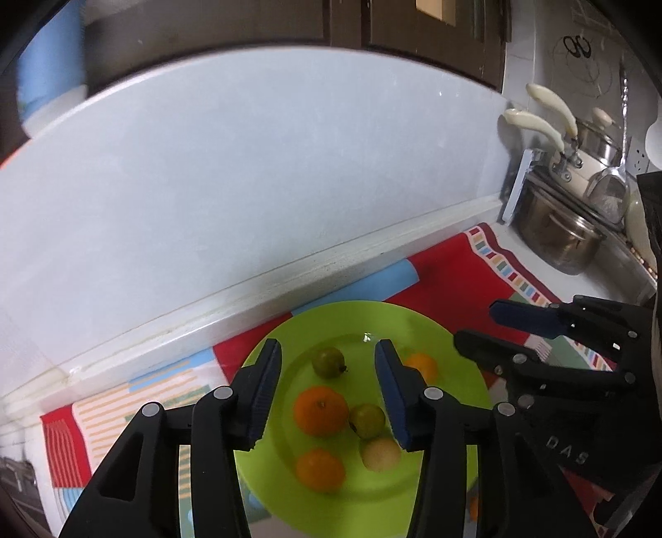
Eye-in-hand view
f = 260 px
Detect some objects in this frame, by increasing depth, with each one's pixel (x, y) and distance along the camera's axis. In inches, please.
- orange fruit: [318, 469], 5.3 in
- pale yellow round fruit: [378, 455], 5.7 in
- orange fruit: [320, 411], 6.3 in
- green round fruit: [367, 420], 6.4 in
- green plate: [273, 419], 7.0 in
- orange fruit: [425, 363], 7.6 in
- green round fruit: [329, 363], 7.9 in

